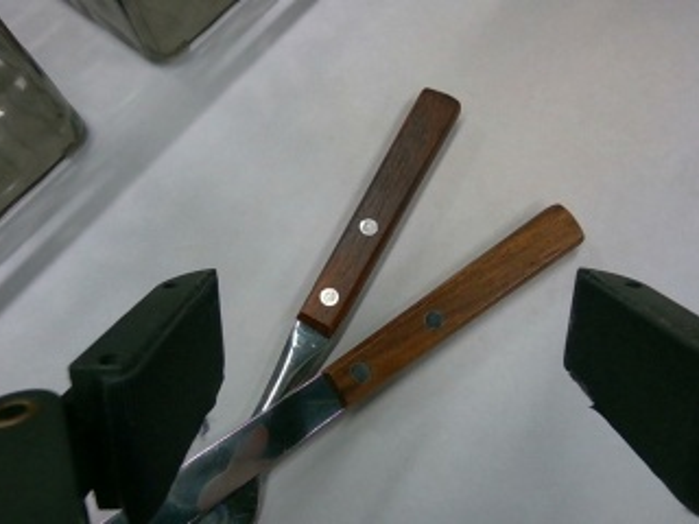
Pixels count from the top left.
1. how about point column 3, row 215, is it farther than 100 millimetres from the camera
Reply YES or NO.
YES
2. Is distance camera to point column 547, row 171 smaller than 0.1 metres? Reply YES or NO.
NO
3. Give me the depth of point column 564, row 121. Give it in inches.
Maybe 7.1 inches.
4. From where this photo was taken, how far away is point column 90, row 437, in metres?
Around 0.065 metres.
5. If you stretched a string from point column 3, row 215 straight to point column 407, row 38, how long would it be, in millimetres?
Around 164 millimetres, point to point.
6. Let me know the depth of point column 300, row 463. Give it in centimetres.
About 14.1 centimetres from the camera.
